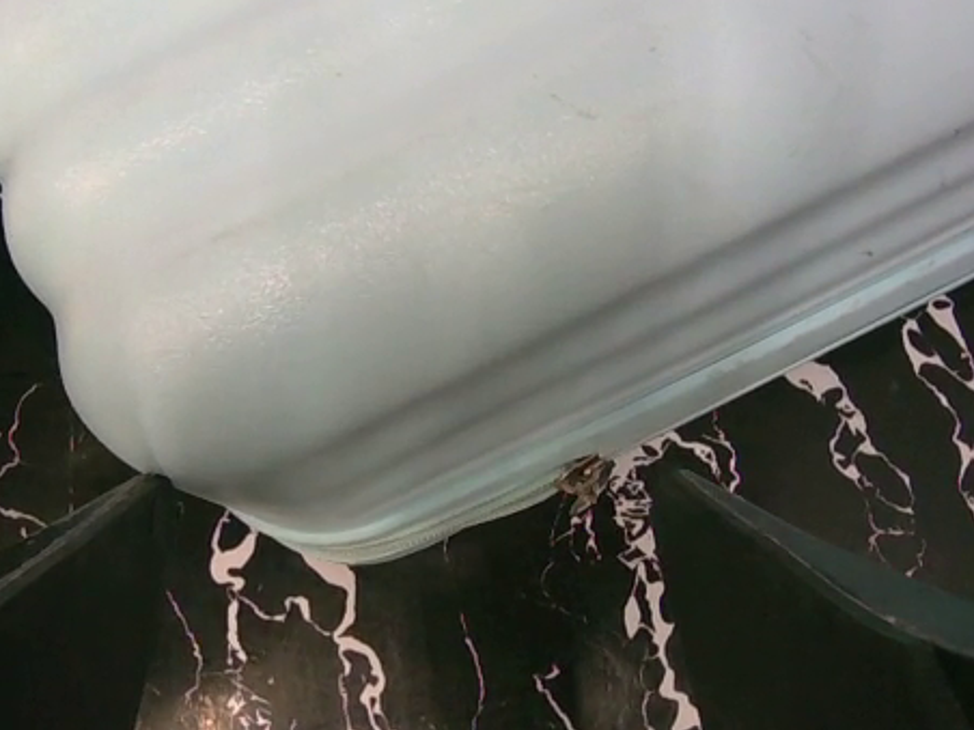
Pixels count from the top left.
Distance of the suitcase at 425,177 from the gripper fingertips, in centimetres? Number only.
5.5
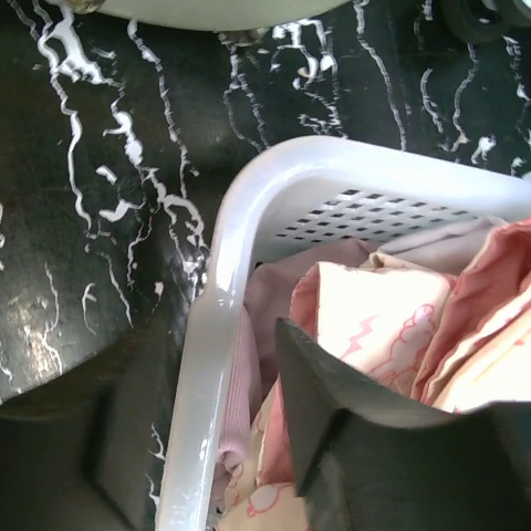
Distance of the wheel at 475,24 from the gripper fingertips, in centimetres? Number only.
25.8
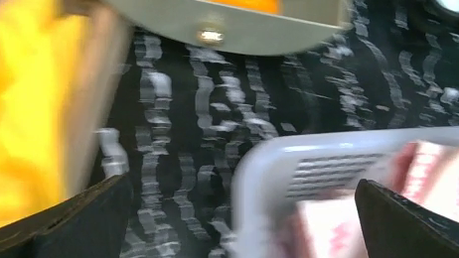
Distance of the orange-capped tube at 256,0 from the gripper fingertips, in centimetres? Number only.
27.1
